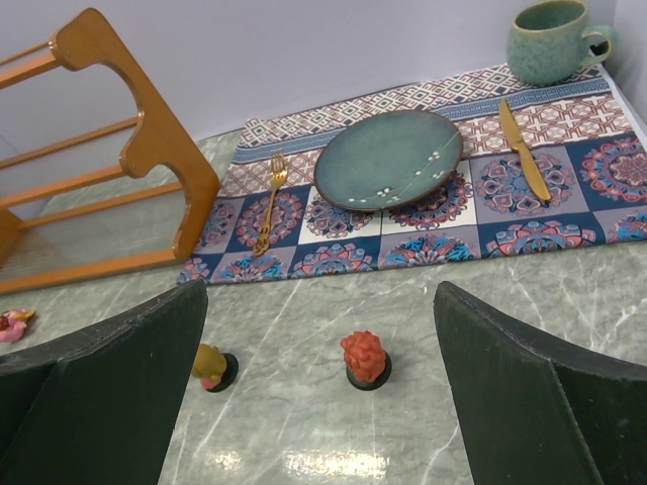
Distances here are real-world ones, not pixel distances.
### How far would I have to move to get from the spot at (438,125) to the spot at (334,409) in a straight line?
16.2 inches

### Please tell me the depth of the spot at (416,87) as seen from the camera.
27.3 inches

### what's the real distance the spot at (530,262) to the spot at (58,116)
37.3 inches

### What distance is the spot at (334,409) from the camera at?
15.2 inches

### What's the camera's distance to the spot at (438,125)?
22.6 inches

### Depth reading at the spot at (424,93)?
26.5 inches

### Distance between the spot at (424,93) and the spot at (416,87) please
1.1 inches

### What is the distance between the camera and the spot at (530,262)?
16.3 inches

